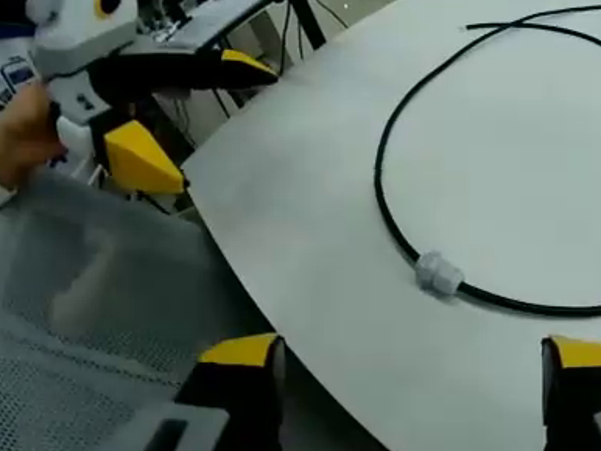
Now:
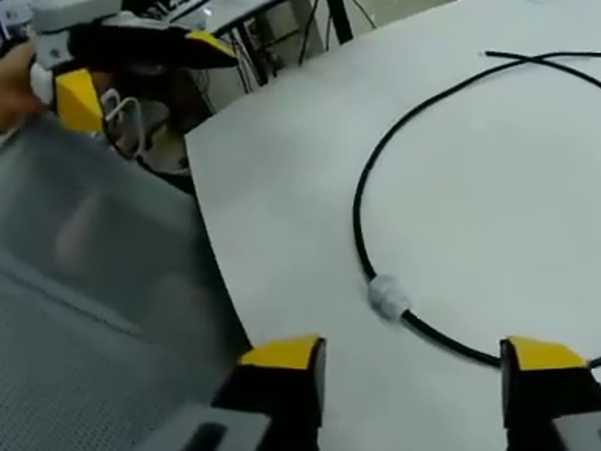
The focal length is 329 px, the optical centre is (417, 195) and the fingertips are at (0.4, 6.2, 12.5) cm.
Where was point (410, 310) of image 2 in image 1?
[464, 282]
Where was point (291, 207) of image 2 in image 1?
[310, 211]
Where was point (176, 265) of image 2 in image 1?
[199, 301]
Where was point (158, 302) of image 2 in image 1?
[183, 345]
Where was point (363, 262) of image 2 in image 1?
[402, 245]
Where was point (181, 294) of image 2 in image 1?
[212, 328]
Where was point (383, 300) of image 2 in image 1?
[435, 277]
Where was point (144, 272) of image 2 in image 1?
[168, 313]
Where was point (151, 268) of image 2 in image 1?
[172, 308]
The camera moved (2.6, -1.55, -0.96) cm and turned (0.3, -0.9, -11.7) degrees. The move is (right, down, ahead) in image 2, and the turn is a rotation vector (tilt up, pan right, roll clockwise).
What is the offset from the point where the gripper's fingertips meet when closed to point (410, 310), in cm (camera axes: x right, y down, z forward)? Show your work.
Match in image 1: (464, 282)
Lens distortion: small
Corrected for the turn = (464, 282) rotated by (-0.3, 0.9, 11.7) degrees = (450, 292)
Disparity in x = 450 - 410 = 40 px
Pixels from centre = 450 - 417 = 33 px
Depth = (focal length * move right - pixels from centre * move ahead) / disparity = (329 * 2.6 - 33 * (-0.96)) / 40 = (855.4 - (-31.68)) / 40 = 887.08 / 40 = 22.2 cm
Right of the camera ≈ -0.5 cm
Down from the camera ≈ 8.2 cm
From the fingertips = (right, down, depth) - fingertips = (-0.5, 8.2, 22.2) - (0.4, 6.2, 12.5) = (-0.9, 2.0, 9.7) cm
Would closing now pinch that exact spot? no
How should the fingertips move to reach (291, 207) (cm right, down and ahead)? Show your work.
Match in image 1: (310, 211)
Lens distortion: too large to triangulate
Depth ≈ 30.3 cm
Right of the camera ≈ -12.2 cm
Down from the camera ≈ 1.2 cm
From the fingertips = (right, down, depth) - fingertips = (-12.2, 1.2, 30.3) - (0.4, 6.2, 12.5) = (-12.6, -5.0, 17.8) cm
Would closing now pinch that exact spot? no
